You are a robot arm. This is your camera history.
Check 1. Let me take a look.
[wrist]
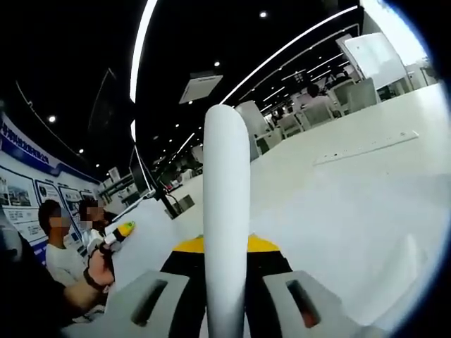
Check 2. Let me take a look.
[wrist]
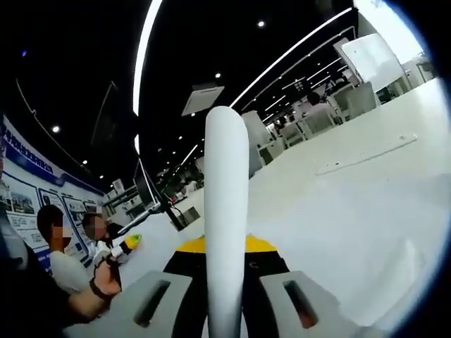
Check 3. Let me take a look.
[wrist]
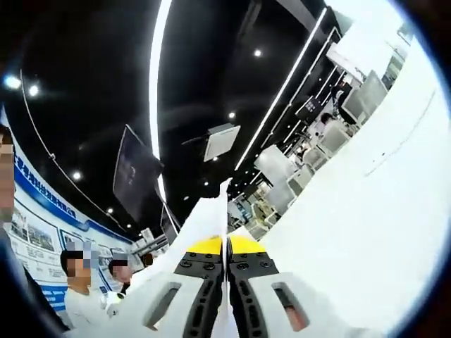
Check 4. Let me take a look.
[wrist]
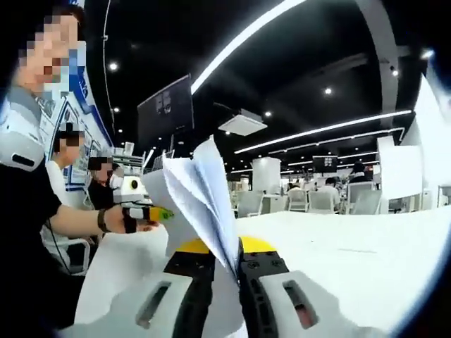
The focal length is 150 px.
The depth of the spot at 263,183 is 6.602 meters.
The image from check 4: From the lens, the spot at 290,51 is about 1.562 meters away.
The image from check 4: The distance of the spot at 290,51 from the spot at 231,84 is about 1.315 meters.
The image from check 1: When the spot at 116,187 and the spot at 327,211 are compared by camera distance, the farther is the spot at 116,187.
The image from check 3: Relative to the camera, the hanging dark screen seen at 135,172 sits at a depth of 0.722 meters.
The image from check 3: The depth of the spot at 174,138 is 2.901 meters.
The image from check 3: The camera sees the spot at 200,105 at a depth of 2.667 meters.
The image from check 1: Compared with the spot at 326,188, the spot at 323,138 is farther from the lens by 0.281 meters.
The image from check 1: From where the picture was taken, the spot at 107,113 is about 0.600 meters away.
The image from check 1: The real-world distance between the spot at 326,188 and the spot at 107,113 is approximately 1.004 meters.
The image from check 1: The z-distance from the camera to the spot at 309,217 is 0.173 meters.
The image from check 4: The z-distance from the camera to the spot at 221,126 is 3.672 meters.
